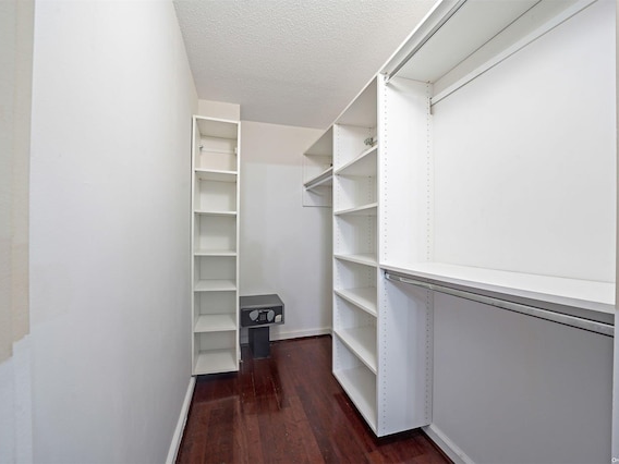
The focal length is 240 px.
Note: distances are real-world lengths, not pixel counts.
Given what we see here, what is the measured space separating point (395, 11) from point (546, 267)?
1491 millimetres

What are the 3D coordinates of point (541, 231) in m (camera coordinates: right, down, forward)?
(0.91, 0.00, 0.98)

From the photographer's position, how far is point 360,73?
6.21 feet

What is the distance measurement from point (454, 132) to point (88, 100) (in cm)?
155

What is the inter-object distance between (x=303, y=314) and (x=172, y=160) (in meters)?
2.14

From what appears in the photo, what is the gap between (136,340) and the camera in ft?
2.77

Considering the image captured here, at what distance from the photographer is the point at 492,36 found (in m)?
1.14

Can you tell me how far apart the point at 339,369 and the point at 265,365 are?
28.4 inches

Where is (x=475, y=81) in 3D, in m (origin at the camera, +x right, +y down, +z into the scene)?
(0.83, -0.75, 1.23)

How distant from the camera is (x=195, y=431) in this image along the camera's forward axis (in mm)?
1471

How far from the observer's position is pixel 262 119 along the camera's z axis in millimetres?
2606

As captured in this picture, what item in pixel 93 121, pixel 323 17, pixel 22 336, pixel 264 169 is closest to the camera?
pixel 22 336

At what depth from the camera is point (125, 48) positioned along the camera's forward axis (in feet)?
2.41

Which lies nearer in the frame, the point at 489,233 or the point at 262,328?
the point at 489,233

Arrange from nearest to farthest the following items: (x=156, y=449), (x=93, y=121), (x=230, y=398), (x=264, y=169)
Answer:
(x=93, y=121) < (x=156, y=449) < (x=230, y=398) < (x=264, y=169)

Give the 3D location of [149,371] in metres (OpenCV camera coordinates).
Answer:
(-0.66, 0.58, 0.97)

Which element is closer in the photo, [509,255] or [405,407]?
[509,255]

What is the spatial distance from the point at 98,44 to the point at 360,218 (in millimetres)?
1870

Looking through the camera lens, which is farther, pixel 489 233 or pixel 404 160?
pixel 404 160

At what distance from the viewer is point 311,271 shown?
2879 millimetres

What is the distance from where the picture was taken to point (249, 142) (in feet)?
8.72

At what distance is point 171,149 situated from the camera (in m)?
1.32

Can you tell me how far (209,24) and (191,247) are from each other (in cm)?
148
